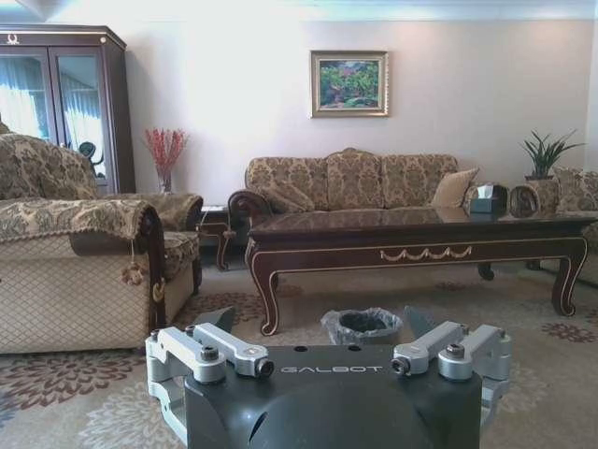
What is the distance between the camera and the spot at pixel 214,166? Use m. 3.753 m.
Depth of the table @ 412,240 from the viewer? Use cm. 176.3 cm.
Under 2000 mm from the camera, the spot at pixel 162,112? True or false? False.
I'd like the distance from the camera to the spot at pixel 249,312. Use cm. 209.5 cm.
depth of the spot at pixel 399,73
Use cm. 376.4 cm.
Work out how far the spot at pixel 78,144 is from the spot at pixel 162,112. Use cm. 83.1 cm.
